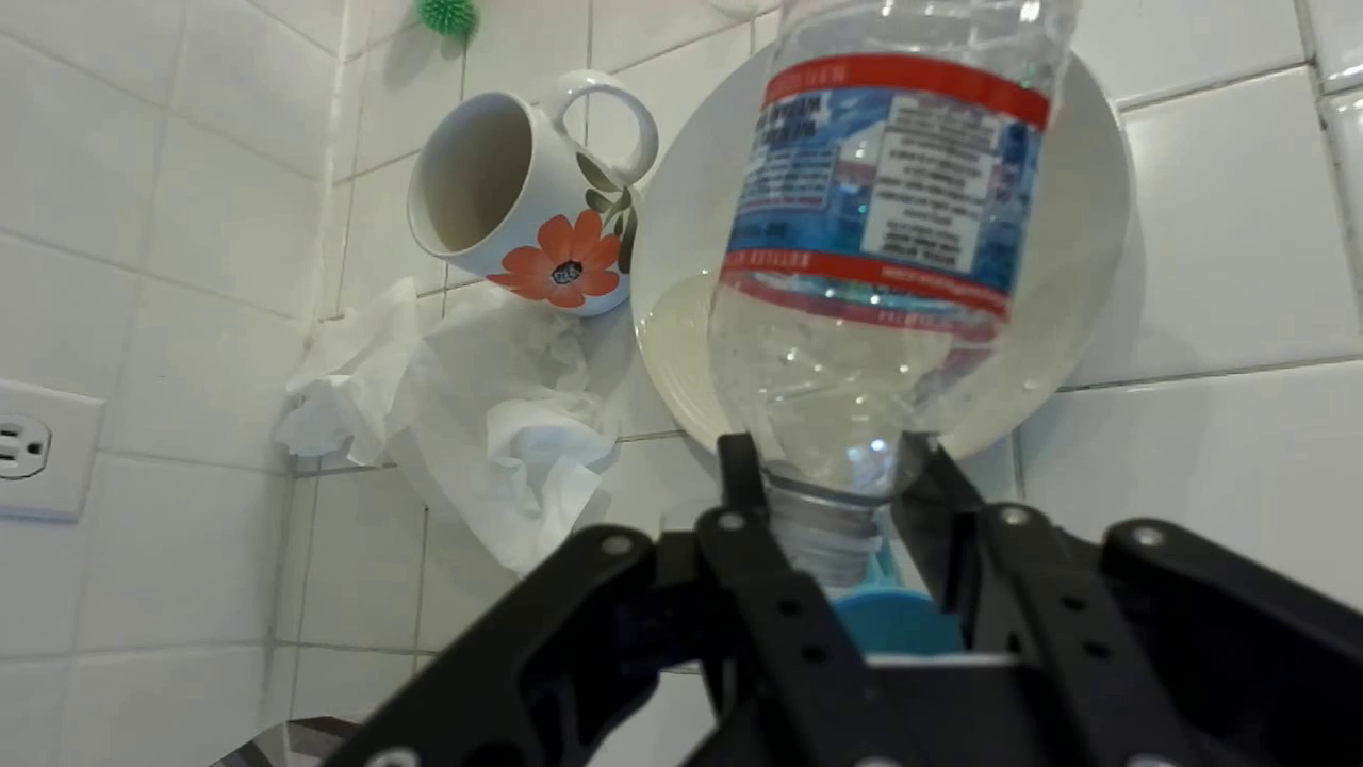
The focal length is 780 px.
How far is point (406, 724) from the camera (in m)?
0.084
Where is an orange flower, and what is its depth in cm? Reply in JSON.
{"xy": [560, 273], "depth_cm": 37.5}
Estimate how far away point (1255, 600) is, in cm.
10.4
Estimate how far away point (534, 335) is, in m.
0.427
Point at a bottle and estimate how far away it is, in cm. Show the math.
Position in the image: (868, 275)
Edge pixels: (729, 241), (1007, 305)
Span in pixels = sqrt((1007 - 729)**2 + (305 - 241)**2) = 285 px
Physical span ~ 5.3 cm
Distance = focal length * physical span / span in pixels = 780 * 5.3 / 285 = 14.5 cm
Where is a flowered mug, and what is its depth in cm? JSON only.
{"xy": [523, 214], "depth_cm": 33.9}
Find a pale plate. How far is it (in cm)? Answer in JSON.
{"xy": [1081, 227], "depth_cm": 28.4}
